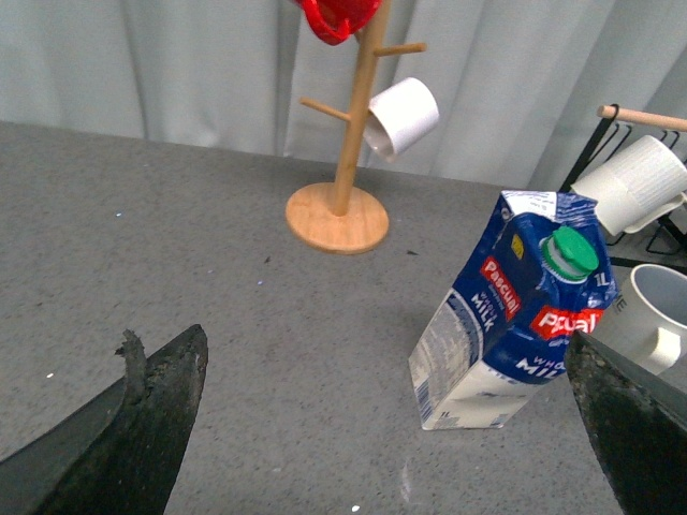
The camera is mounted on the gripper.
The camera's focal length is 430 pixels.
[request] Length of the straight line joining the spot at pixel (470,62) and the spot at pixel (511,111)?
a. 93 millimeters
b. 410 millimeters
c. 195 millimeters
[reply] a.
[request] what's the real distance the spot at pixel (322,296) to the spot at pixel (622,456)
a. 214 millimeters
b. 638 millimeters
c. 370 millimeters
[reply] c.
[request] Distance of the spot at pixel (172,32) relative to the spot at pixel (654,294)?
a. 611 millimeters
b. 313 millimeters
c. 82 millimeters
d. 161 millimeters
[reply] a.
